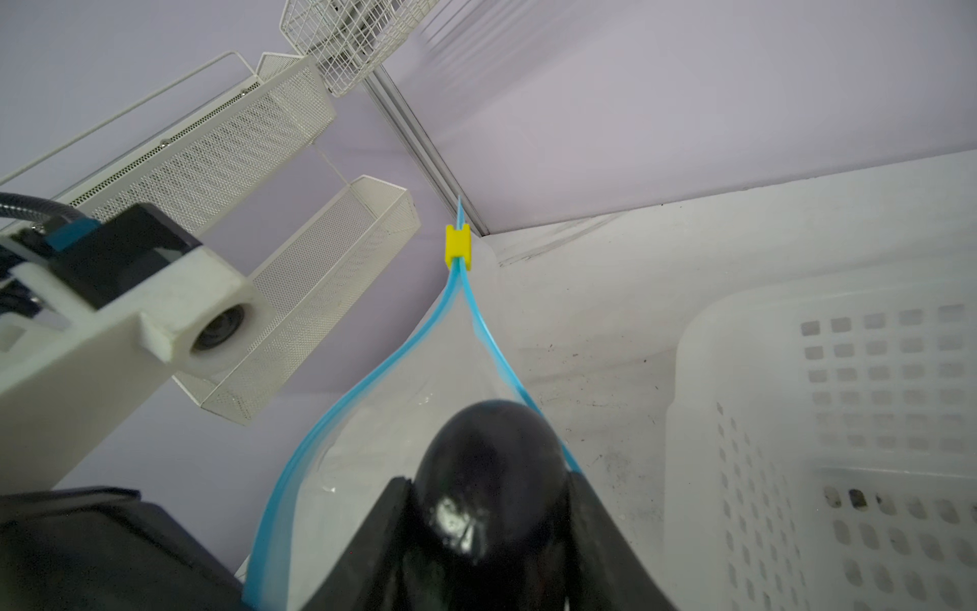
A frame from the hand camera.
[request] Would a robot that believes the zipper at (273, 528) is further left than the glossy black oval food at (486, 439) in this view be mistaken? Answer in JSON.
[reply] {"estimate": "no"}
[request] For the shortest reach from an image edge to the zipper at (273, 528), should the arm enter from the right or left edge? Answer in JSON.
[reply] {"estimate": "left"}
